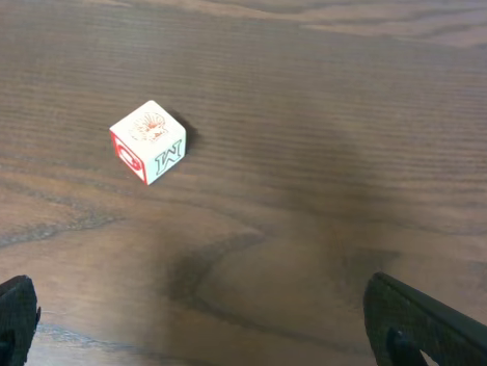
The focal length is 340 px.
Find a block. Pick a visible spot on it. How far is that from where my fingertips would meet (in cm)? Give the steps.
Where the fingertips would meet: at (194, 301), depth ~ 9.5 cm
Block: at (149, 135), depth ~ 18.1 cm
Forward = object depth - fingertip depth = 18.1 - 9.5 = 8.6 cm
Right of the fingertips ~ -2.5 cm
Down from the fingertips ~ -5.7 cm
Straight-line distance = sqrt(forward**2 + right**2 + down**2) = sqrt(8.6**2 + (-2.5)**2 + (-5.7)**2) = 10.6 cm
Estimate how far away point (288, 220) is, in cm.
19.5
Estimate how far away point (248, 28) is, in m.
0.268
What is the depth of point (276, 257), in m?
0.185
